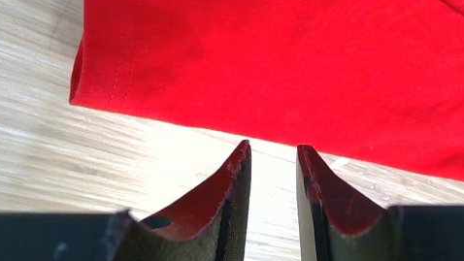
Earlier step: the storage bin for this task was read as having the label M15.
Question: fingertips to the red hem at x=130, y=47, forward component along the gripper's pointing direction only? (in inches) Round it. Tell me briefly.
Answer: 1 inch in the pointing direction.

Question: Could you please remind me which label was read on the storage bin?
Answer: The storage bin's label was M15.

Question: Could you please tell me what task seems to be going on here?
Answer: Handling or folding a cloth

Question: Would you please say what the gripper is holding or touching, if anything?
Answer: Nothing

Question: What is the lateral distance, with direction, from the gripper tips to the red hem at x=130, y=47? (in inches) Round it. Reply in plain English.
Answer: 2 inches to the left to line up with the red hem at x=130, y=47.

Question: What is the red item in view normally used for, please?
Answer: Probably wiping or drying things

